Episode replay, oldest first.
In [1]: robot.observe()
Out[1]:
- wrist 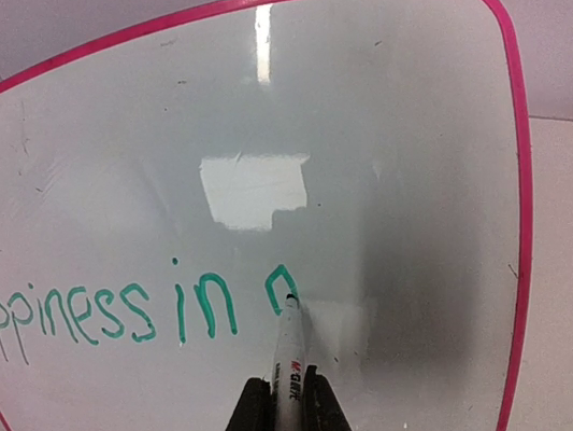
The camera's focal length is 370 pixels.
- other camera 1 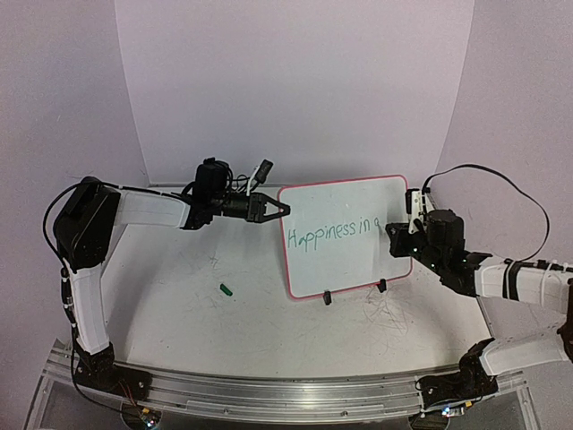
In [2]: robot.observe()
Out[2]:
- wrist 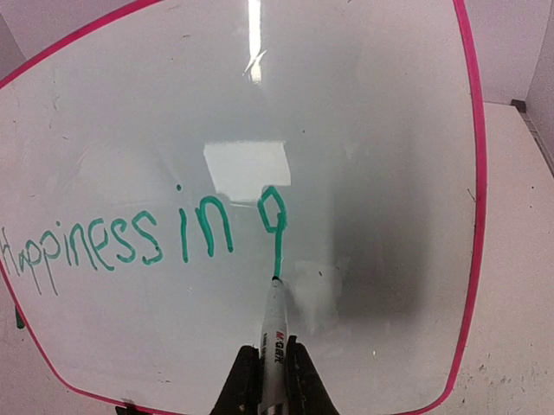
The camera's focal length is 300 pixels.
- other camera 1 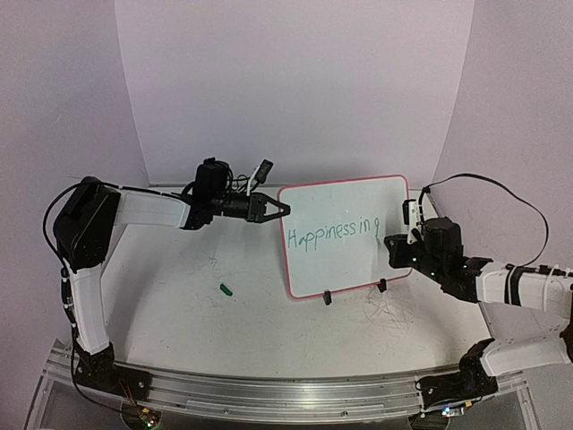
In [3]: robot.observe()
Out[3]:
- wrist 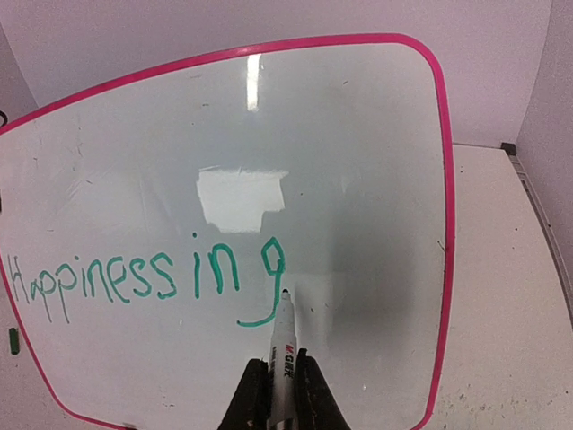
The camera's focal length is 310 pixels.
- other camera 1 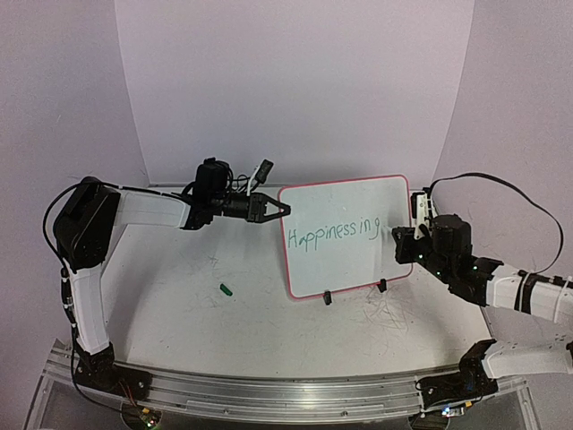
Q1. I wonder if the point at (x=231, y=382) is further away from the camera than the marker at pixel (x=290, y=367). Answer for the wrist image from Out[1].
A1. Yep.

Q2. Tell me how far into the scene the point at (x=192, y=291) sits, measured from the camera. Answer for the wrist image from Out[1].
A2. 15.6 centimeters, roughly.

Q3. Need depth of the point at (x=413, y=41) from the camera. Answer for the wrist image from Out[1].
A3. That's 12.1 centimeters.

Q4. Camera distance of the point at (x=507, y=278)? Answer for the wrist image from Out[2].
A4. Around 22.2 centimeters.

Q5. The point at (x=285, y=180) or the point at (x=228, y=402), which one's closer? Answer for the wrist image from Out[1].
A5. The point at (x=285, y=180), I think.

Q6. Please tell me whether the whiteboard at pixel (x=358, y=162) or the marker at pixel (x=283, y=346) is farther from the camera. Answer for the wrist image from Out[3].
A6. The whiteboard is the more distant one.

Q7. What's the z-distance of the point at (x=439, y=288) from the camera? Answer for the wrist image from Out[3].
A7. That's 16.9 centimeters.

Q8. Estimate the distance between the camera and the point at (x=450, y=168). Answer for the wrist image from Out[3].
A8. 15.6 centimeters.

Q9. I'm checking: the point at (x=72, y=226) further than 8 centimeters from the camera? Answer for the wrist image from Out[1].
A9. Yep.

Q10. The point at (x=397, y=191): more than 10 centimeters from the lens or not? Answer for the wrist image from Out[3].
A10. Yep.

